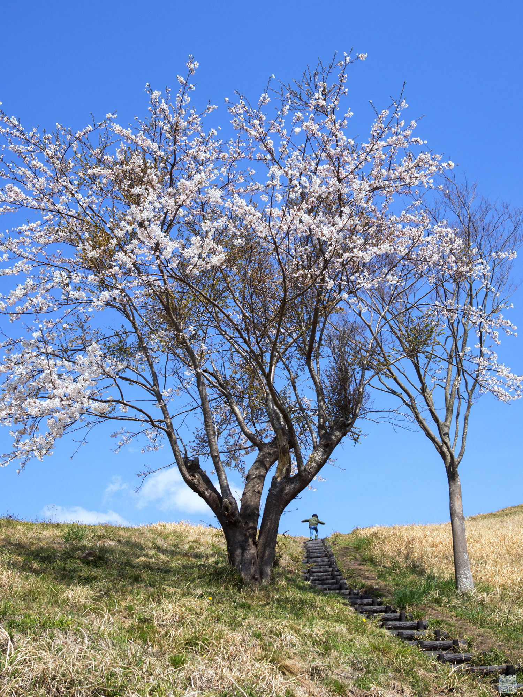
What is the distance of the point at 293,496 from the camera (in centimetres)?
1091

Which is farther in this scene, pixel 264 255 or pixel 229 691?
pixel 264 255

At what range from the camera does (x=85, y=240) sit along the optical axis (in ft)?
33.6

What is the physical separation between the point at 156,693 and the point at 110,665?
621 millimetres

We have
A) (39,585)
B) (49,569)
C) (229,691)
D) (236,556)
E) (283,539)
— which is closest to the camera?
(229,691)

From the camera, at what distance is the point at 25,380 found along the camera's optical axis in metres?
9.75

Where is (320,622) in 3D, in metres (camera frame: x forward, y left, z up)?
(8.28, -1.00, -4.66)

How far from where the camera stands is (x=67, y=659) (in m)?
5.20

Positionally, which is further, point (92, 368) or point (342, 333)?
point (342, 333)

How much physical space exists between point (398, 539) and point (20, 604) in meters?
12.4

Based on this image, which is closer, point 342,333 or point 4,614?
point 4,614

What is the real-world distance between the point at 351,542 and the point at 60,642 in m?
15.2

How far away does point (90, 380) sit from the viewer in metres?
8.97

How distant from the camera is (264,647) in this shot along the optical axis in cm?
686

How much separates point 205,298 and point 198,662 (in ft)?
18.8

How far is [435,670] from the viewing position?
7578mm

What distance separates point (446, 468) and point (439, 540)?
3.66m

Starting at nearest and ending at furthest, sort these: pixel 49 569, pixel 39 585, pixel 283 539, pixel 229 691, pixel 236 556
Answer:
pixel 229 691
pixel 39 585
pixel 49 569
pixel 236 556
pixel 283 539

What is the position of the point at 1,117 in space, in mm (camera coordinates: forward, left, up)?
(10562, 5630, 4989)

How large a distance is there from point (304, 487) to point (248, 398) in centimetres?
276

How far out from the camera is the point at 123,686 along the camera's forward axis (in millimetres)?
5145

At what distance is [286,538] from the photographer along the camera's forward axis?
1895 centimetres

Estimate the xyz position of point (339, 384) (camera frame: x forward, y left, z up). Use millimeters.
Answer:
(11641, -1866, -852)
